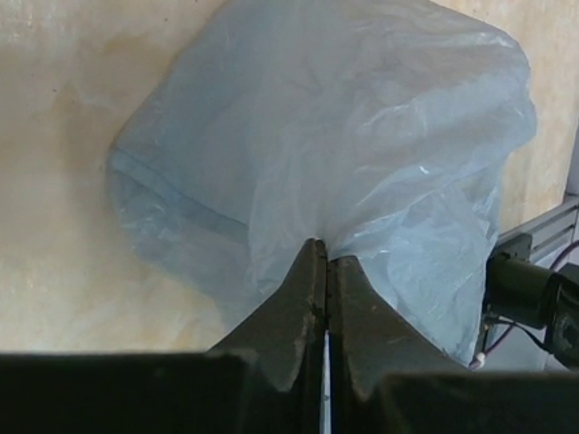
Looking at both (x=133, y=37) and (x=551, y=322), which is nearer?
(x=133, y=37)

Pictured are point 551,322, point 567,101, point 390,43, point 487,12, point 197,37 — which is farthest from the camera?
point 567,101

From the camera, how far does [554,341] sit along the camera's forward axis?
53.2cm

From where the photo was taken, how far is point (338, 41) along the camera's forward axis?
206mm

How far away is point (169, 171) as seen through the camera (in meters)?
0.247

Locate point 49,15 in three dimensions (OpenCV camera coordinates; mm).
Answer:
(-87, -73, 209)

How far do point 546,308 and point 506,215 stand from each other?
11.5 cm

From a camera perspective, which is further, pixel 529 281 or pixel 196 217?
pixel 529 281

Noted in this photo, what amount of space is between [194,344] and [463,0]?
31.7 cm

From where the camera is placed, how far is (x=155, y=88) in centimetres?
25.1

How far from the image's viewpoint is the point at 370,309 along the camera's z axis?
0.320 feet

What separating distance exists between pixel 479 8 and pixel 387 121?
333 mm

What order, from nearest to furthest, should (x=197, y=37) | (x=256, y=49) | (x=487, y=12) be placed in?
(x=256, y=49), (x=197, y=37), (x=487, y=12)

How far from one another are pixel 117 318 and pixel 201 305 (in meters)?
0.050

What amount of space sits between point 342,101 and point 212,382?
155mm

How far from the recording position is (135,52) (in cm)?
23.9

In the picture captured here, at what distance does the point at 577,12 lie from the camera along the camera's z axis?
624 millimetres

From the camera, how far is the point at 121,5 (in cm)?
22.9

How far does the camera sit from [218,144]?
0.745 ft

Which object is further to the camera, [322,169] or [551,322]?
[551,322]

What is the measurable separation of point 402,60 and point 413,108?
0.029 m

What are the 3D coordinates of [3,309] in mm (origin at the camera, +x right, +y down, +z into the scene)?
(-109, 35, 230)

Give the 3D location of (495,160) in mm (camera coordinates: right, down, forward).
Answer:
(73, -20, 199)
